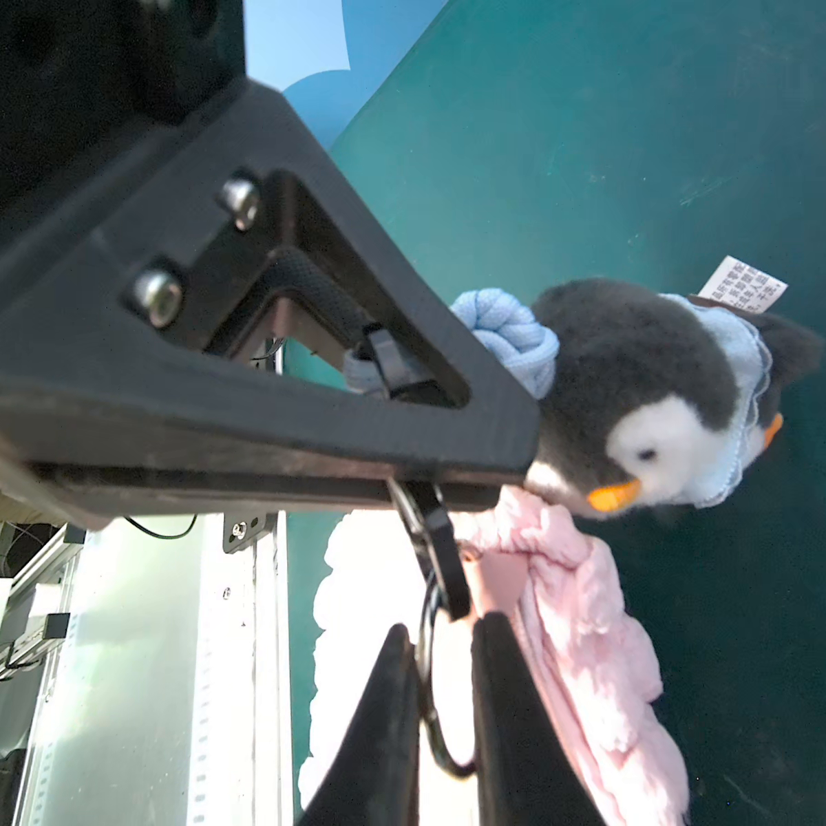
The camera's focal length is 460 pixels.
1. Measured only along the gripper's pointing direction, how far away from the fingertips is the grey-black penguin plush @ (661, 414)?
Estimated 2.8 cm.
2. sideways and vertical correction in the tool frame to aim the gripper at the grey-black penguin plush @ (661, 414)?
The gripper should go 5.1 cm to the right and 3.8 cm up.
